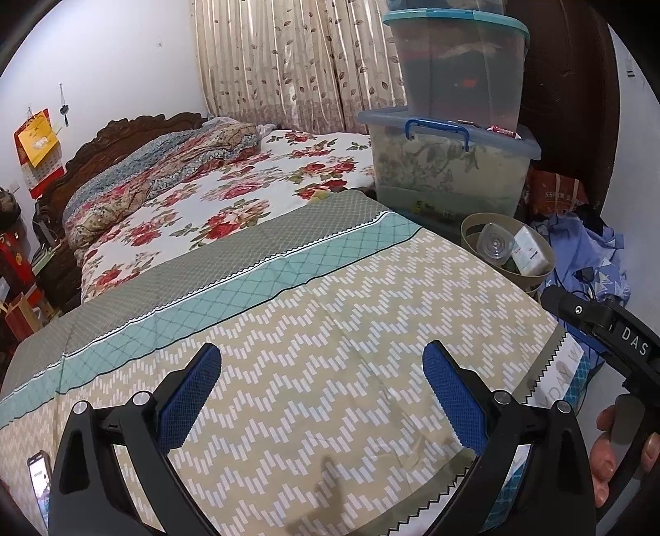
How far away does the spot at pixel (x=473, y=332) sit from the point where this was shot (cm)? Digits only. 25.2
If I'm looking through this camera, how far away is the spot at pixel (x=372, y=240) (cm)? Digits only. 42.1
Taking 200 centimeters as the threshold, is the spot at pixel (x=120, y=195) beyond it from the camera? No.
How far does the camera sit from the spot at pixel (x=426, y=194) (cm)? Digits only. 58.7
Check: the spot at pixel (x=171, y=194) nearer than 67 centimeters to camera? No.
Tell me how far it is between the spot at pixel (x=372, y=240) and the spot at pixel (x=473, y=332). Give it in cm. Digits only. 23.0
